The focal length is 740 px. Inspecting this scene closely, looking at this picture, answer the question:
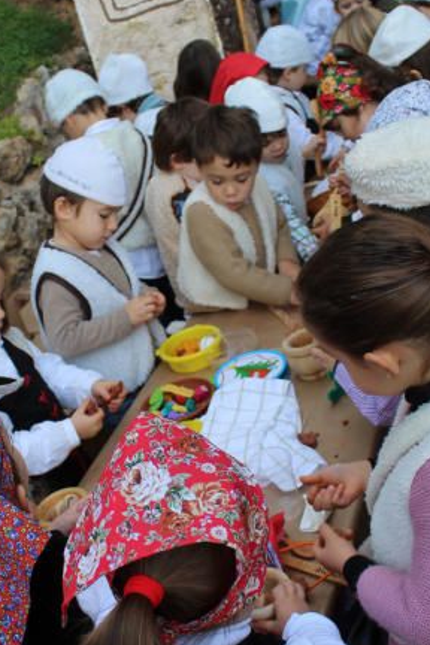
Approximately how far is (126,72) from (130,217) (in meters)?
1.69

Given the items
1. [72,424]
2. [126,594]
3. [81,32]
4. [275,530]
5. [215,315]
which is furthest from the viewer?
[81,32]

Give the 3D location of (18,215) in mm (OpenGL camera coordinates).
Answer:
(-1579, 859, -5837)

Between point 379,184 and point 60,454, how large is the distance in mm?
1370

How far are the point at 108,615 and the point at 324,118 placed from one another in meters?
3.47

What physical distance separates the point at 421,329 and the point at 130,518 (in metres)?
0.67

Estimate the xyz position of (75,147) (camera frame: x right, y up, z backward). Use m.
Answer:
(-0.54, 0.68, -2.81)

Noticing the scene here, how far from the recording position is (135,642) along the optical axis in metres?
1.10

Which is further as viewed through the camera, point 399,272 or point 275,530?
point 275,530

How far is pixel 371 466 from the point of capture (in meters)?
1.98

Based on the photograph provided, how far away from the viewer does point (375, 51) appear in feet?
11.8

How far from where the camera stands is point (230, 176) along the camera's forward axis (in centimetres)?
302

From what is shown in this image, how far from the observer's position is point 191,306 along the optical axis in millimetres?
3245

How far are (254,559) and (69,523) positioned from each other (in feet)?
2.74

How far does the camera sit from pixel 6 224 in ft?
18.6

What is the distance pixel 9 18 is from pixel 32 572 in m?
7.44

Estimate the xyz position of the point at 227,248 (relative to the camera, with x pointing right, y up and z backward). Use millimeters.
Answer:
(50, 304, -3050)

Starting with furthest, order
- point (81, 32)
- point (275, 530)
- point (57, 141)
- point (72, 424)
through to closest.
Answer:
1. point (81, 32)
2. point (57, 141)
3. point (72, 424)
4. point (275, 530)

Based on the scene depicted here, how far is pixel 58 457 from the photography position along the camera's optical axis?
252 cm

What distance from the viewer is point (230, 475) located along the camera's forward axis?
1380mm

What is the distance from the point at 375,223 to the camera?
1502mm

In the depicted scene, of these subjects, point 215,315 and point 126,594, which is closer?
point 126,594

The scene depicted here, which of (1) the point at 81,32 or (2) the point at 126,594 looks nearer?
(2) the point at 126,594
